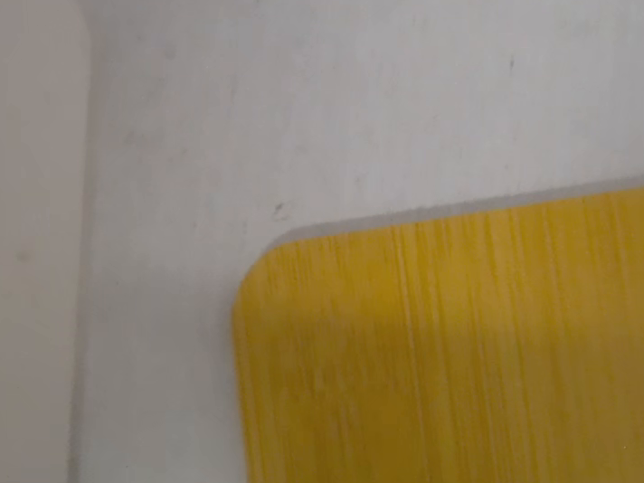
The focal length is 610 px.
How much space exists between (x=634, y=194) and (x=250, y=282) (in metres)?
0.063

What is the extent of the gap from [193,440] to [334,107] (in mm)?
58

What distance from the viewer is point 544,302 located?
0.095 metres

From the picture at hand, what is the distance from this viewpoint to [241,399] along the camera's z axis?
0.318 feet

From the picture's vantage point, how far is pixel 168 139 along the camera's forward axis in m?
0.107

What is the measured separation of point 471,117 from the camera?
0.103 meters

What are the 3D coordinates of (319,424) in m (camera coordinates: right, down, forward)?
(0.000, 0.028, 0.095)

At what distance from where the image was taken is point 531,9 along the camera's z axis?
4.07 inches

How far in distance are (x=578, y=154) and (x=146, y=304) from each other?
7.6 cm

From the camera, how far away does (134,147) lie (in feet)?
0.353

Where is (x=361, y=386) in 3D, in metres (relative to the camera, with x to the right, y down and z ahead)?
(0.007, 0.022, 0.095)

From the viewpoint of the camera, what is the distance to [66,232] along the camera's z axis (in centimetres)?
10.1

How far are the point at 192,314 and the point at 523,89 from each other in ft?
0.217

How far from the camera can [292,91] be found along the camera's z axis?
10.6cm

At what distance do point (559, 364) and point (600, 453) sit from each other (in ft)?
0.046

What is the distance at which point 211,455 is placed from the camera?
0.330ft

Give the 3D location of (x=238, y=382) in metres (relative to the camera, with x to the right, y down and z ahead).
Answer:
(-0.013, 0.022, 0.097)
